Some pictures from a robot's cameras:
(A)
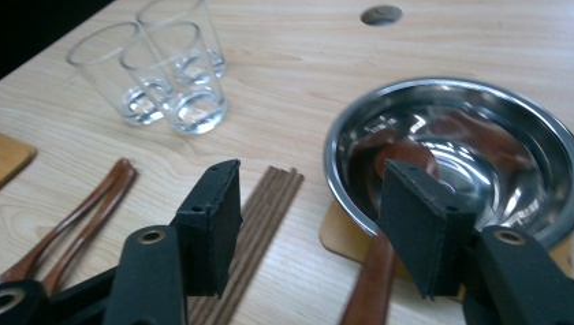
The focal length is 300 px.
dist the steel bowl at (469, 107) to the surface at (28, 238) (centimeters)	38
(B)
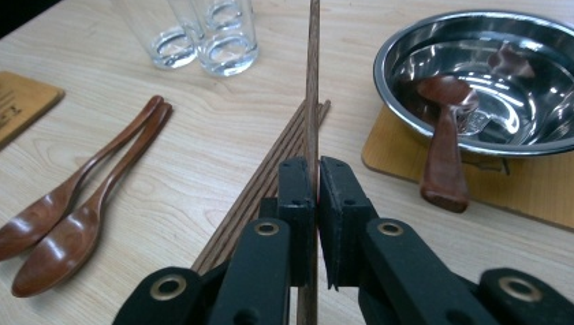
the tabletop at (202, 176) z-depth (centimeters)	23
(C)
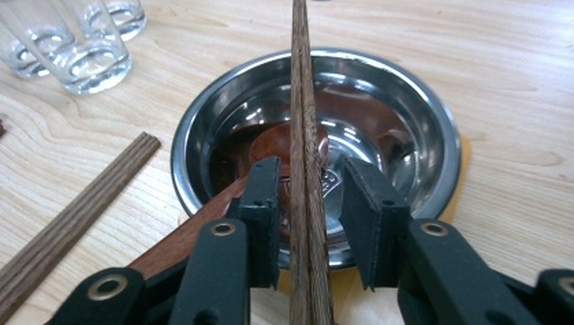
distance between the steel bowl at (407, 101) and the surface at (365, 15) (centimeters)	18
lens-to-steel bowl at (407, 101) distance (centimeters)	16
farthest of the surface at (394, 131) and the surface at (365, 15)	surface at (365, 15)
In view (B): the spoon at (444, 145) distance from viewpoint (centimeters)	14
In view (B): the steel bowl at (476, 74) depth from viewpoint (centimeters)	23
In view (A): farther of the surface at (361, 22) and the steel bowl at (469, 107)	surface at (361, 22)
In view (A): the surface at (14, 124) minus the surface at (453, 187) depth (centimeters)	18
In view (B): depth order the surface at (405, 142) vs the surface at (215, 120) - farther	surface at (215, 120)
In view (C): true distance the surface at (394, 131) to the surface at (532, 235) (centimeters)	9
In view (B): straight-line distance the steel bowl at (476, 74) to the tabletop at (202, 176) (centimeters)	23
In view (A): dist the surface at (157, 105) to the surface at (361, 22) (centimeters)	26
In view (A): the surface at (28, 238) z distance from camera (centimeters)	26
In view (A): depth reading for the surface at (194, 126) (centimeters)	30
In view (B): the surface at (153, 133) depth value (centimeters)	27
